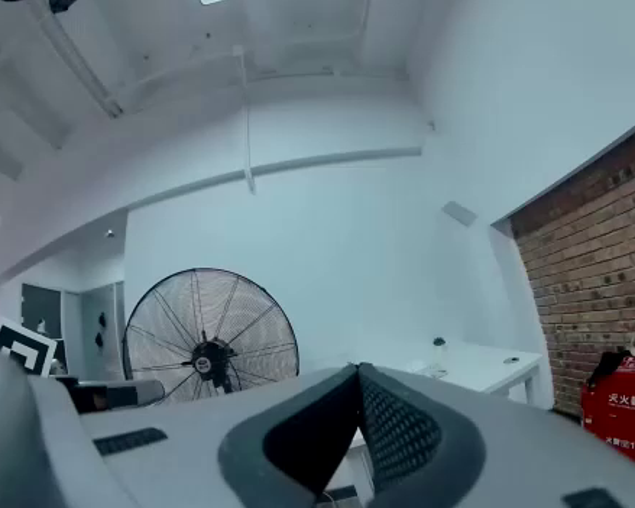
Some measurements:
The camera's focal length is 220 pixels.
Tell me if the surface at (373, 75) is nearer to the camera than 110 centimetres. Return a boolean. false
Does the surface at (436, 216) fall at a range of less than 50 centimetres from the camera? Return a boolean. false
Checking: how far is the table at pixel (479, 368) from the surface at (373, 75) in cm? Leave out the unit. 221.7
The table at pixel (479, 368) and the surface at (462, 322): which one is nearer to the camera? table at pixel (479, 368)
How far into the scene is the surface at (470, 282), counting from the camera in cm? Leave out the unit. 112.7
